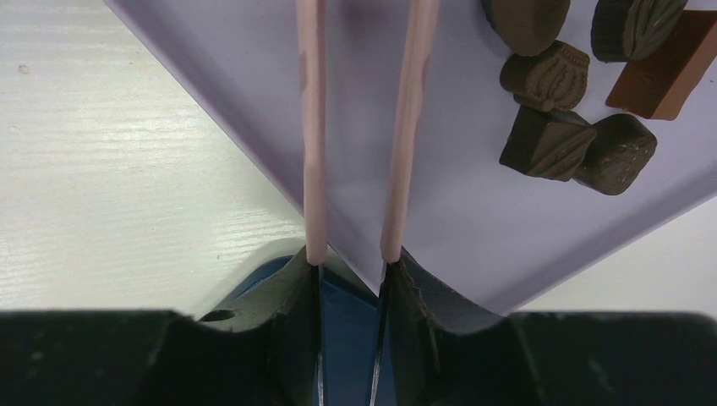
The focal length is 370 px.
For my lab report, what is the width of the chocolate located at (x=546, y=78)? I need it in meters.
0.029 meters
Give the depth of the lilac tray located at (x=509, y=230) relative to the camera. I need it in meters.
0.173 meters
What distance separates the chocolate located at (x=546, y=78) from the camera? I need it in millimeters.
122 millimeters
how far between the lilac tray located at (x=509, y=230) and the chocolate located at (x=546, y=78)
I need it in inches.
3.0 inches
